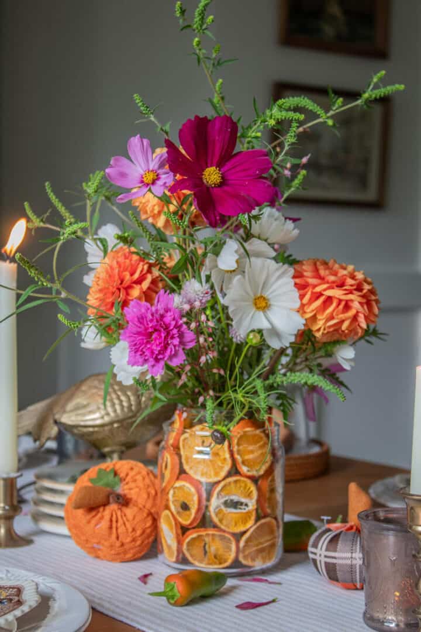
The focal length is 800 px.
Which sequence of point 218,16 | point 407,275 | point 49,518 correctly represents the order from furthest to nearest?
point 407,275 > point 218,16 > point 49,518

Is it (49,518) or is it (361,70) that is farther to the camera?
(361,70)

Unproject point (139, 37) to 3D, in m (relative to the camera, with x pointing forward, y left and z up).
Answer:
(3.11, 0.27, 1.07)

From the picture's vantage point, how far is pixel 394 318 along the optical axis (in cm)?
334

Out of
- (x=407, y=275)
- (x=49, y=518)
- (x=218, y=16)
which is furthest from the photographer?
(x=407, y=275)

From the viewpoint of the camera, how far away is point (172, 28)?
305cm

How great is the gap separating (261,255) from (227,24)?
7.49ft

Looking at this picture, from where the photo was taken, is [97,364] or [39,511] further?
[97,364]

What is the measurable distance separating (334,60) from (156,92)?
0.69 m

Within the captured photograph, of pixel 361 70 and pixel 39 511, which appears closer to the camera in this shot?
pixel 39 511

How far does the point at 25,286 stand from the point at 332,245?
122 cm

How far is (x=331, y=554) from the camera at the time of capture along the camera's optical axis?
778mm

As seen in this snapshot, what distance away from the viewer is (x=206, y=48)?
2.83 m

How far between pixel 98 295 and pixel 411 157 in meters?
2.78

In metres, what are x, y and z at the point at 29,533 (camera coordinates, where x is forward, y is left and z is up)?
(0.96, 0.22, -0.26)

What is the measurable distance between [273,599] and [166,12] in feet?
8.88

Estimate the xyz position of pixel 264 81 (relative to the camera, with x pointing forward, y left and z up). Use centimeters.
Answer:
(291, -20, 85)

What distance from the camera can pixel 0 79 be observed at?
10.4ft

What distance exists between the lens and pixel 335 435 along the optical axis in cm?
323

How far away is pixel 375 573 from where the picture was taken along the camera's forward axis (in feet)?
2.24

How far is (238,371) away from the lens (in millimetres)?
792

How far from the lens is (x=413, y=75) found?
3.27 m

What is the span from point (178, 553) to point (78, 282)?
2.46m
